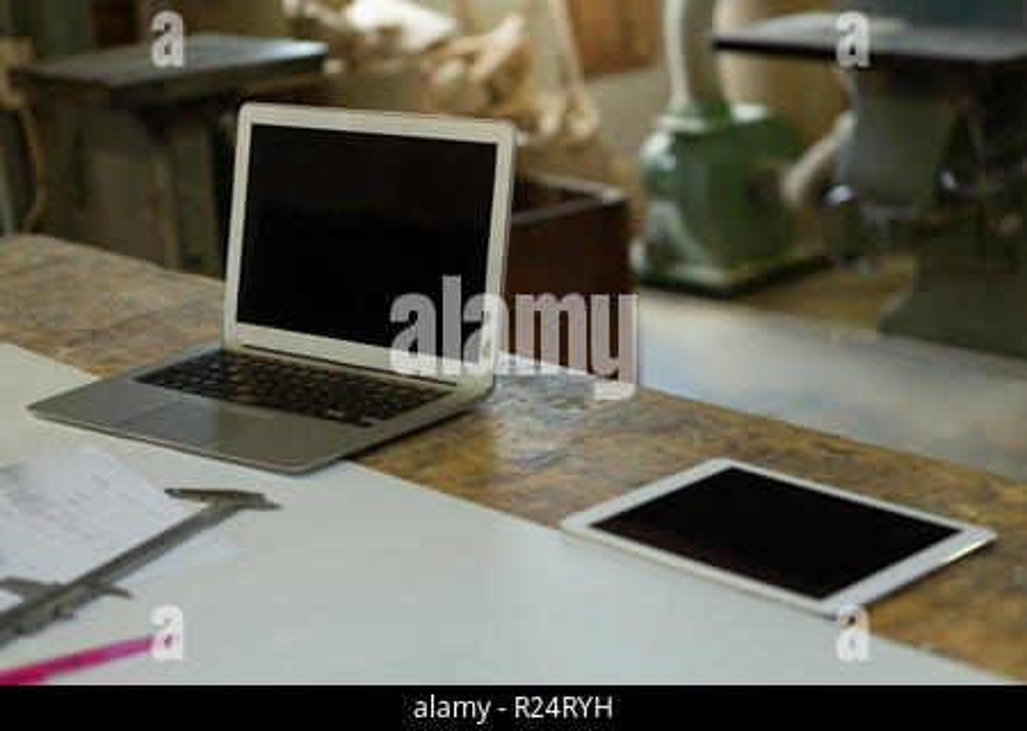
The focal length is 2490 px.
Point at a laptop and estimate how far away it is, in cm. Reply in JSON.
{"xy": [336, 293], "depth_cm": 211.2}
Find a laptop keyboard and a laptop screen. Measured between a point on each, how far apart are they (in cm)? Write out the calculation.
Laptop keyboard: at (293, 387), depth ≈ 207.8 cm
Laptop screen: at (361, 231), depth ≈ 209.9 cm
Difference across the image ≈ 14.2 cm
Depth difference = 209.9 − 207.8 = 2.1 cm
Straight-line distance = √(difference across the image² + depth difference²) = √(14.2² + 2.1²) = 14.4 cm
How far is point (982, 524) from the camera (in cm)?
178.4
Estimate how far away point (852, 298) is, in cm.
464.0
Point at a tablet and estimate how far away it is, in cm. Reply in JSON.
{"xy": [779, 537], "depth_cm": 175.5}
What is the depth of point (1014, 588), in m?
1.696
